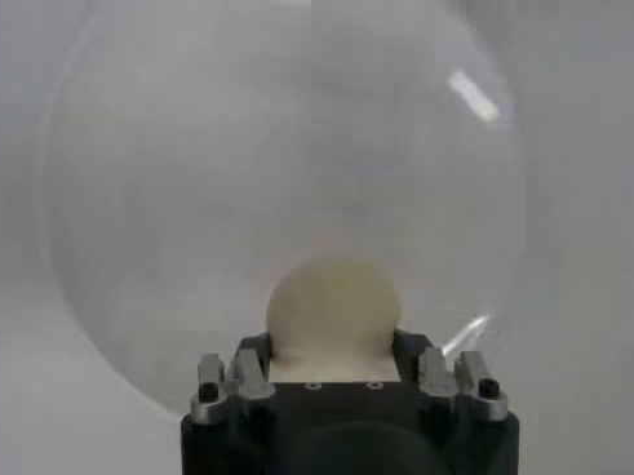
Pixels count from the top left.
Depth to point 168,25, please. Say it as you would aloud.
Answer: twenty-five centimetres
What is the distance between point 63,109 and point 213,328, measured point to point? Say it as you would aloud.
Answer: sixteen centimetres
What depth does the camera see point 63,109 at? Say it as you would aloud.
Answer: twenty-four centimetres
Point 154,101 — depth? Say it as you would aloud.
Answer: twenty-six centimetres
Please tell me the depth of point 114,72 as seen from the camera. Say it as you would aloud.
Answer: twenty-five centimetres
is the camera less than 10 centimetres away from point 107,44
(Y/N)
Answer: N
Quick check: how far is point 168,25 from point 107,44? Say it as you would aloud.
Answer: four centimetres
